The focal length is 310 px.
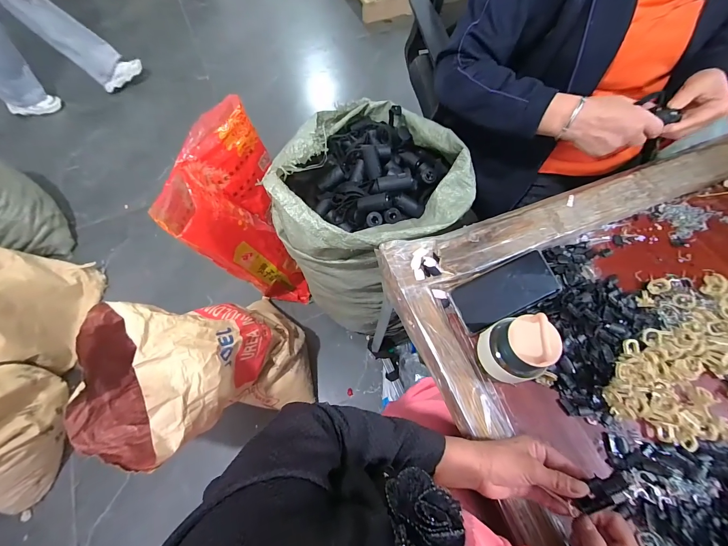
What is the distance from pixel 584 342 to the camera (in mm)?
436

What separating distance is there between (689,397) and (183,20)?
286.2 cm

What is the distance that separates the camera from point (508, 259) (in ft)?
1.60

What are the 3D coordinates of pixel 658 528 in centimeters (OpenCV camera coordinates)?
(34.4, 29.8, 36.7)

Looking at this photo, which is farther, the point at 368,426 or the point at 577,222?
the point at 577,222

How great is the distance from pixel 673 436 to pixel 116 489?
1.37 m

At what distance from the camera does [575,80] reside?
52.4 cm

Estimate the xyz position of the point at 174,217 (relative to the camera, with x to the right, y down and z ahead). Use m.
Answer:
(-0.425, -0.125, 0.706)

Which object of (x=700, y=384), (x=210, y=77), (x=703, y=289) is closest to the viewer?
(x=700, y=384)

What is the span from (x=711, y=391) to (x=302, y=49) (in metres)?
2.35

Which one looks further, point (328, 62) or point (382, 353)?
point (328, 62)

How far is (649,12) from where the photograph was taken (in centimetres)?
48.0

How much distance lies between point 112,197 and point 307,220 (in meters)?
1.43

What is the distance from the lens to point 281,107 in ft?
6.60

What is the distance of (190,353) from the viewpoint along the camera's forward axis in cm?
64.3

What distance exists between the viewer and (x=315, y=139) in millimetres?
646

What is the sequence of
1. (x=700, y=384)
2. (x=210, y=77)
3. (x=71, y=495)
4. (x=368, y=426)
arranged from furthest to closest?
(x=210, y=77) → (x=71, y=495) → (x=700, y=384) → (x=368, y=426)

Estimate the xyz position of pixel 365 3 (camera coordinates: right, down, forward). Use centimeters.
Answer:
(0.6, -162.5, 189.3)

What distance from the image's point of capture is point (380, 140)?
68.3 centimetres

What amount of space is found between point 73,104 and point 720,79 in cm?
254.5

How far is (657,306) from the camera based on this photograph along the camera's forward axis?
480 millimetres

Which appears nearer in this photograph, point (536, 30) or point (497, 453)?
point (497, 453)

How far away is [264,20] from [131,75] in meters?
0.90
